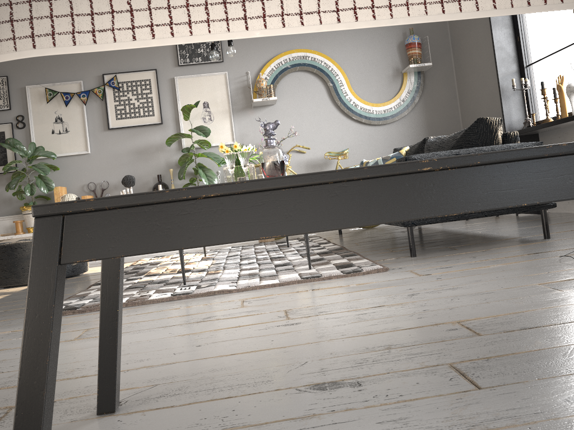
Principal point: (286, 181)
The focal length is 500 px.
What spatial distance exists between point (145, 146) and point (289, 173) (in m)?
1.59

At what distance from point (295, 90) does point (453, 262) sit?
11.3 ft

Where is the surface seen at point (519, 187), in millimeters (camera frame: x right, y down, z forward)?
(367, 11, 781)

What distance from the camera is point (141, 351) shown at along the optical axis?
1564 mm

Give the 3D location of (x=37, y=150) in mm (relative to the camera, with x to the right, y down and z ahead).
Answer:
(-2533, -313, 5031)

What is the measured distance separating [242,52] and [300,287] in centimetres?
378

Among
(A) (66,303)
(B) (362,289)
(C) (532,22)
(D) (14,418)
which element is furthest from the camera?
(C) (532,22)

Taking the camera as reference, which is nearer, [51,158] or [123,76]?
[51,158]

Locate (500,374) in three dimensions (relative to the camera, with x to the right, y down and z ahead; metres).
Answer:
(0.45, 0.41, 1.04)

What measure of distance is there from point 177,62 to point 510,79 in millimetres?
3435

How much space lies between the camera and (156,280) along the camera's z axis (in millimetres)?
3037

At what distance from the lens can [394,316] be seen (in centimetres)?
162

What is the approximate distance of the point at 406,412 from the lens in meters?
0.92

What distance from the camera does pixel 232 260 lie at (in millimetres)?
3658

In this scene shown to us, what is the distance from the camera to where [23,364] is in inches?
27.1

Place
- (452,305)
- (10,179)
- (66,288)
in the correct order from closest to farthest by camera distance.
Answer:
(452,305) < (66,288) < (10,179)

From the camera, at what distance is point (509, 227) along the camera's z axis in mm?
3831

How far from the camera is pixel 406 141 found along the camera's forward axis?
563 centimetres

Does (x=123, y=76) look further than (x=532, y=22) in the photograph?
Yes

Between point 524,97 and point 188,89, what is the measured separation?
11.1ft

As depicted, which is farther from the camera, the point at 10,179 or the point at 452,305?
the point at 10,179

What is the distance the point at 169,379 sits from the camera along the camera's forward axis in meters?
1.27

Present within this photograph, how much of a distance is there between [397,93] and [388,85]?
14 centimetres
